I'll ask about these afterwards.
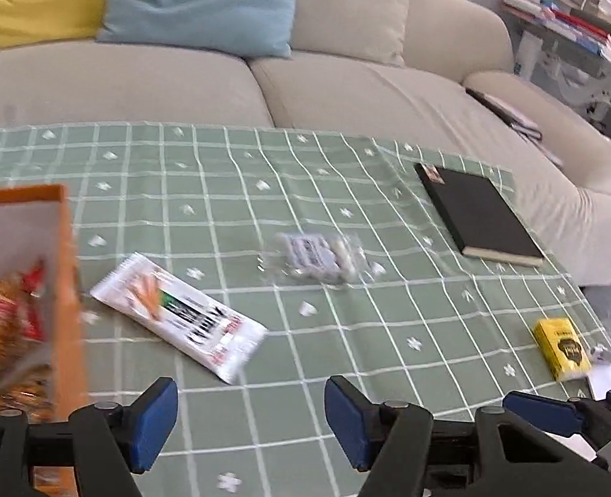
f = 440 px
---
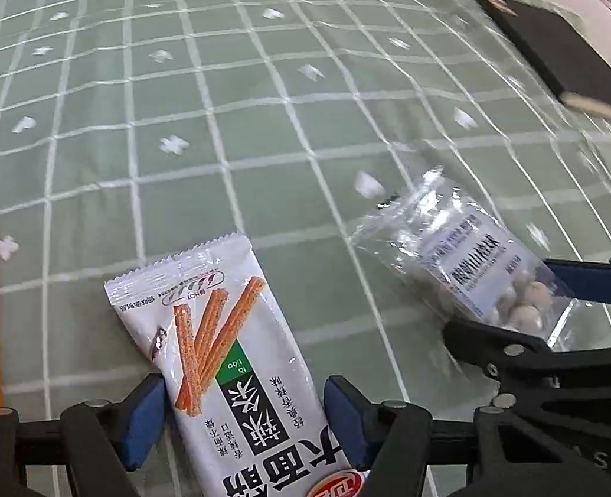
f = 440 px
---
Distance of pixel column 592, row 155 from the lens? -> 293 mm.
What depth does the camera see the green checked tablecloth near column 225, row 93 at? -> 262 mm.
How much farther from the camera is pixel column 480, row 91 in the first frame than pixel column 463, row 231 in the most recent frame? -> 1026 mm.
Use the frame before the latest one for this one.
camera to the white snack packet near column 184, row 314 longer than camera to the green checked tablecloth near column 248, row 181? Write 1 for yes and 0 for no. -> 0
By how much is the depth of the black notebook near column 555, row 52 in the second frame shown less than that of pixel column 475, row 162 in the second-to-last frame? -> 407 mm.
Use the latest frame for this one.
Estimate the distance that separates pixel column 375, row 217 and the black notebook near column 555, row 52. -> 331 mm.
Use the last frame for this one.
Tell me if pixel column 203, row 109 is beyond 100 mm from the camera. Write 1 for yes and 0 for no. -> 1
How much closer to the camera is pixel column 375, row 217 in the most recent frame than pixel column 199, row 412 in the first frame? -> 74 mm.
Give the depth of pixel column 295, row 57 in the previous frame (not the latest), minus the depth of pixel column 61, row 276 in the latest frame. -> 790 mm.
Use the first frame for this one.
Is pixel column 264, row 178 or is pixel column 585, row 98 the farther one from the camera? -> Pixel column 585, row 98.
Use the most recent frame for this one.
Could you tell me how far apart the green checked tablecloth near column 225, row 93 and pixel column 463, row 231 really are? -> 166 mm.
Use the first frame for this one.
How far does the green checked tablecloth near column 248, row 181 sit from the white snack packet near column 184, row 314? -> 241 mm.
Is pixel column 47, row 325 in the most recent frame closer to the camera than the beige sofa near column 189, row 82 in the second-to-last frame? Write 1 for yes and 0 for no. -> 1
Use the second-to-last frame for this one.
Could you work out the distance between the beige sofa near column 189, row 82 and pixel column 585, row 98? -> 1407 mm.
